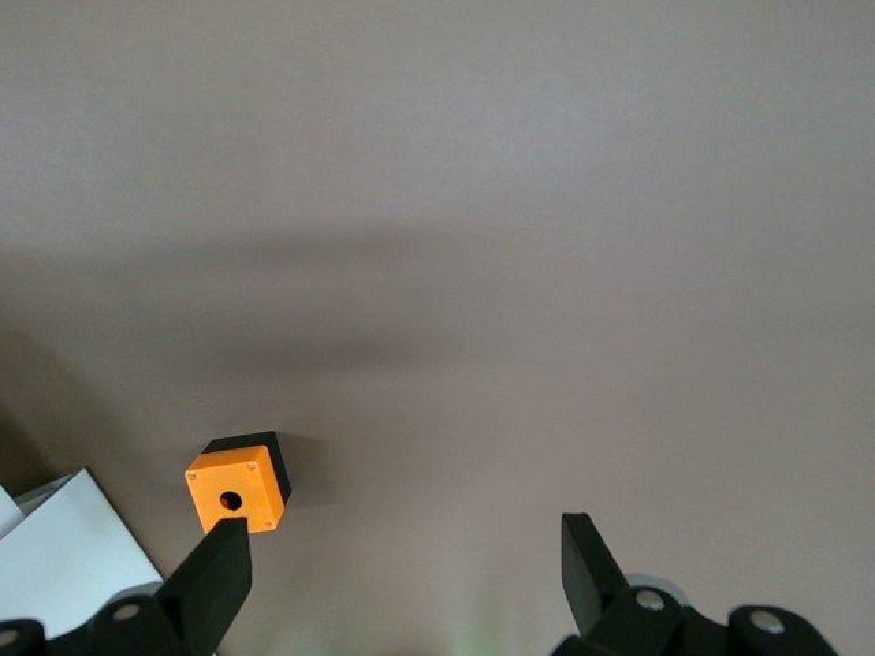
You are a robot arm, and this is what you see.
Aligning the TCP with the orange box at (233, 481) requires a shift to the left.
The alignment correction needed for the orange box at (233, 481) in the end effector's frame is 18.3 centimeters left and 12.2 centimeters down.
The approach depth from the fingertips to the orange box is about 32.5 centimeters.
